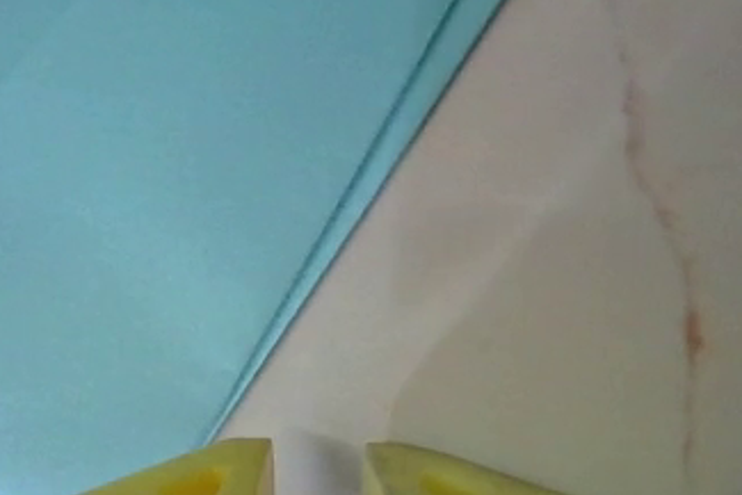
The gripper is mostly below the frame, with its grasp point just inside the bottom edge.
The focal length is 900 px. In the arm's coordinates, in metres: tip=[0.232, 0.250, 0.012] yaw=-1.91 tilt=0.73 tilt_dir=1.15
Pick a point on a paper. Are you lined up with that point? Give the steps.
Paper: pixel (71, 299)
Where the gripper would land if it went straight down: (342, 469)
Offset right in the picture: about -0.033 m
Offset up in the picture: about 0.013 m
Picture right, in the arm's axes = (cos(yaw), sin(yaw)) = (cos(-1.91), sin(-1.91)) = (-0.333, -0.943)
Picture up, in the arm's axes = (-sin(yaw), cos(yaw)) = (0.943, -0.333)
Move = offset right * picture right + offset up * picture up = -0.033 * (-0.333, -0.943) + 0.013 * (0.943, -0.333) = (0.023, 0.027) m
Goal = tip + move = (0.232, 0.250) + (0.023, 0.027) = (0.255, 0.277) m
Length of the move = sqrt(0.023^2 + 0.027^2) = 0.035 m
Lined up (within 0.02 m)? 0.035 >= 0.02, so no
